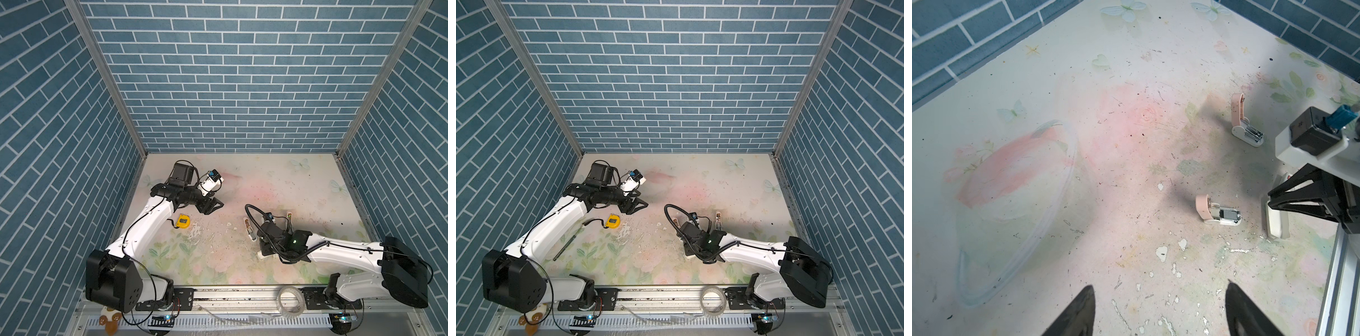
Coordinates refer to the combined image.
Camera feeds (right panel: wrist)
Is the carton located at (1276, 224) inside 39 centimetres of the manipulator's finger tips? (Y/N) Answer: Y
